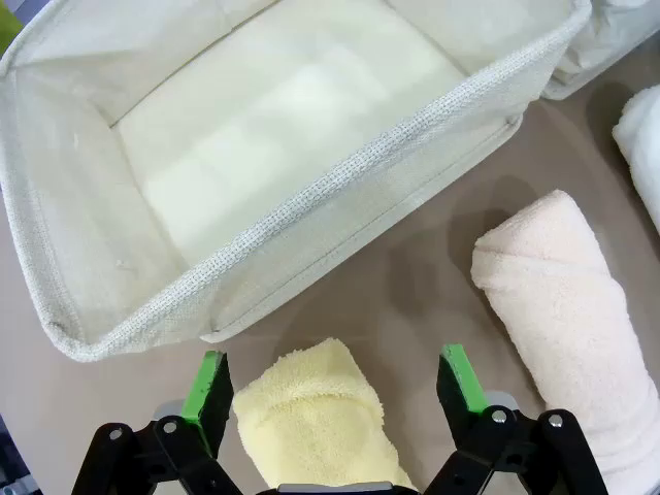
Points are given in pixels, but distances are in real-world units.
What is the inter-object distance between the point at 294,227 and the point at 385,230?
12.9cm

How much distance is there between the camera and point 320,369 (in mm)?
180

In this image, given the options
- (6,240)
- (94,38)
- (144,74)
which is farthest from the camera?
(6,240)

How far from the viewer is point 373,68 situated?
0.256 m

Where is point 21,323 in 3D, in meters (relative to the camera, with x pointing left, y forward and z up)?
(0.311, 0.280, -0.071)

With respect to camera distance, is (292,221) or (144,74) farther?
(144,74)

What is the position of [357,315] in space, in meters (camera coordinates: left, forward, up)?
(-0.018, 0.242, -0.040)

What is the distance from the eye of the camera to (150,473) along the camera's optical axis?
8.5 centimetres

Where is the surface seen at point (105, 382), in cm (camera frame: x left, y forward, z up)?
(18.7, 26.0, -10.7)

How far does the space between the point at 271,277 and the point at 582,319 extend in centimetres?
16.5

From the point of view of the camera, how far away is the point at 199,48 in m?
0.264

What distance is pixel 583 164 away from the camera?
0.231 meters

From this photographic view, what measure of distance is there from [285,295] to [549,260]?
160mm

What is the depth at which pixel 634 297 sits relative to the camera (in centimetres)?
21.5

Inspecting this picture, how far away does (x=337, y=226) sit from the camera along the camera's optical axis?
186mm

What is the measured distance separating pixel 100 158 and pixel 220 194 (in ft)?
0.314

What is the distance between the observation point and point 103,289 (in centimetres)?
16.1

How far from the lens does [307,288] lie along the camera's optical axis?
0.247 metres

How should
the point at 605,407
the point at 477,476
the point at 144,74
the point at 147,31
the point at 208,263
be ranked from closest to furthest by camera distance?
the point at 477,476, the point at 208,263, the point at 605,407, the point at 147,31, the point at 144,74

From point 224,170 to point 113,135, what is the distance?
0.115m

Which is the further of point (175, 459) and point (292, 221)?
point (292, 221)

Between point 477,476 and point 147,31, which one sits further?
point 147,31

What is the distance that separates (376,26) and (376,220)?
16.2cm
